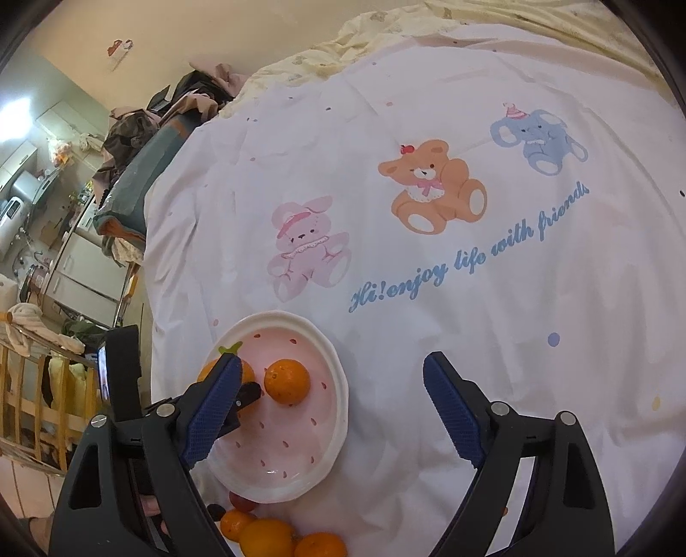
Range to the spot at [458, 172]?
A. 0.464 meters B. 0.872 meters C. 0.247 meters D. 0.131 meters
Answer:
C
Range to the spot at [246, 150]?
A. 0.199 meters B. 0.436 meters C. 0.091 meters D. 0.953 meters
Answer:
B
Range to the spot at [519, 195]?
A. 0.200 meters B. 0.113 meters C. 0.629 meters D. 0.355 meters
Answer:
A
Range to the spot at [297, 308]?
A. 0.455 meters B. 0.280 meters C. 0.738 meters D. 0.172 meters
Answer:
B
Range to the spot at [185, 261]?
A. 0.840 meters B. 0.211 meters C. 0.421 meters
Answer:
C
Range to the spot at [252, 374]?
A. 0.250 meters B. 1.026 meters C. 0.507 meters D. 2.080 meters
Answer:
A
